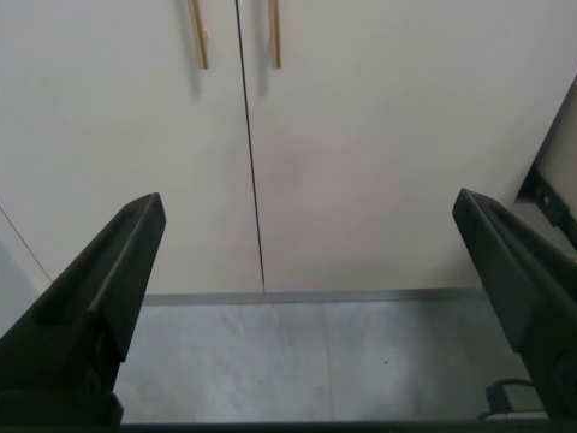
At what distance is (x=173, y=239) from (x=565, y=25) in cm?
57.7

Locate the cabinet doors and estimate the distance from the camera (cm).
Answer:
(248, 132), 50.4 cm

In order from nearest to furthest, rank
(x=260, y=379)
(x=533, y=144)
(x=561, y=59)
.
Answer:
(x=561, y=59)
(x=533, y=144)
(x=260, y=379)

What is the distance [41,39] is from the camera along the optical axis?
41.4cm

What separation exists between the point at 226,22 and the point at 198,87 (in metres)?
0.081

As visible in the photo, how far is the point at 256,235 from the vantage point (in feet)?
2.067

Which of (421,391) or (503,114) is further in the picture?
(421,391)

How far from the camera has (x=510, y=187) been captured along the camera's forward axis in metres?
0.585

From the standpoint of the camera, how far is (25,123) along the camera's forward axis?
1.572 feet

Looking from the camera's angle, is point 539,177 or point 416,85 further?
point 539,177

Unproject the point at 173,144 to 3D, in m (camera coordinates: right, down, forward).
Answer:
(-0.150, -0.093, 0.510)

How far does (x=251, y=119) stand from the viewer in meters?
0.492

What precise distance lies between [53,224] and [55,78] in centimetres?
24.3

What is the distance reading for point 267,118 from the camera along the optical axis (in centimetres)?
49.2

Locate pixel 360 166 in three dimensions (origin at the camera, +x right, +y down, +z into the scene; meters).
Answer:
(0.098, -0.069, 0.548)

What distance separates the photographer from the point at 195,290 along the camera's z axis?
0.714 metres

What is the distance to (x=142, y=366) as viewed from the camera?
72.1 centimetres

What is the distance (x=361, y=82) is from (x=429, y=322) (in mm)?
524
